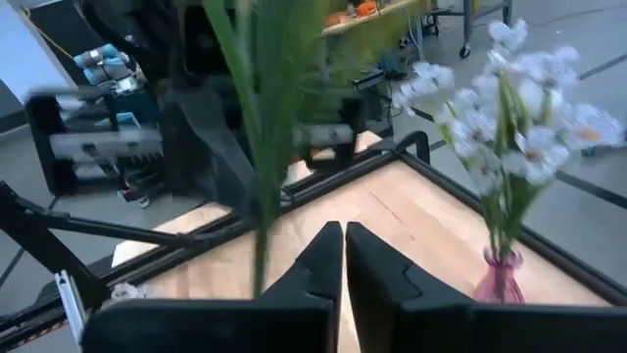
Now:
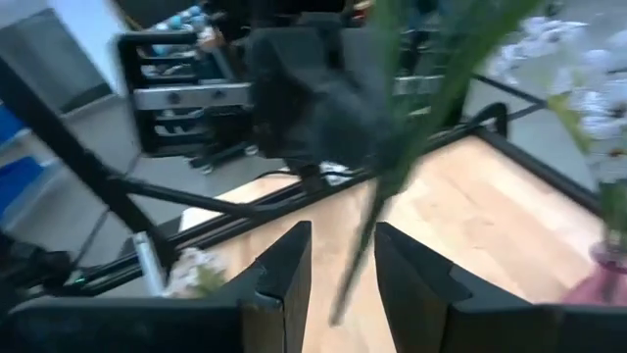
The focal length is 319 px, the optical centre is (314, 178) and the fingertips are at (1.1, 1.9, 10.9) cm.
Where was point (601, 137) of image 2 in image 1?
[468, 157]
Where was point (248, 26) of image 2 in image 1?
[166, 79]
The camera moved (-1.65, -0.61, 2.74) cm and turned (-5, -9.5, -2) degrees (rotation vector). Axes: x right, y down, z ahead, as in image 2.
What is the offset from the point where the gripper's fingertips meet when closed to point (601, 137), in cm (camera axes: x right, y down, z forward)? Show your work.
In image 1: (468, 157)
Lens distortion: small
Corrected for the turn = (468, 157) rotated by (5, 9.5, 2) degrees = (543, 132)
Disparity in x = 543 - 601 = -58 px
Pixels from centre = 543 - 314 = 229 px
Depth = (focal length · move right - pixels from centre · move ahead) / disparity = (319 · (-1.65) - 229 · 2.74) / (-58) = (-526.35 - 627.46) / (-58) = -1153.81 / (-58) = 19.9 cm
Right of the camera ≈ 18.1 cm
Down from the camera ≈ -2.5 cm
Offset = (right, down, depth) - fingertips = (18.1, -2.5, 19.9) - (1.1, 1.9, 10.9) = (17.0, -4.4, 9.0) cm
Between the fingers? no
